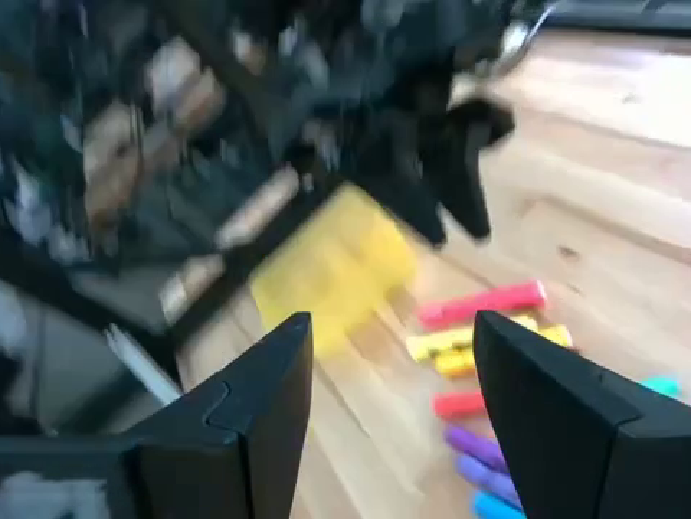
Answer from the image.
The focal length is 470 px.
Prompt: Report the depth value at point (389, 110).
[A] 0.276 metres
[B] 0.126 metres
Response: [A]

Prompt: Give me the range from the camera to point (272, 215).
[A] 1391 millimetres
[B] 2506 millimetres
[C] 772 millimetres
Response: [C]

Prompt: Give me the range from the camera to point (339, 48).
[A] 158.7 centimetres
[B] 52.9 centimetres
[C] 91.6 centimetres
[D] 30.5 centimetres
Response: [D]

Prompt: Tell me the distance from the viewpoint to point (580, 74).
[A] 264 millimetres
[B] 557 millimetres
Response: [B]

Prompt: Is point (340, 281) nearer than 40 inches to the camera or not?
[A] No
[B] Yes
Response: [B]

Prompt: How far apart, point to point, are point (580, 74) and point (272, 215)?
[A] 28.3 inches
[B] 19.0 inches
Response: [B]

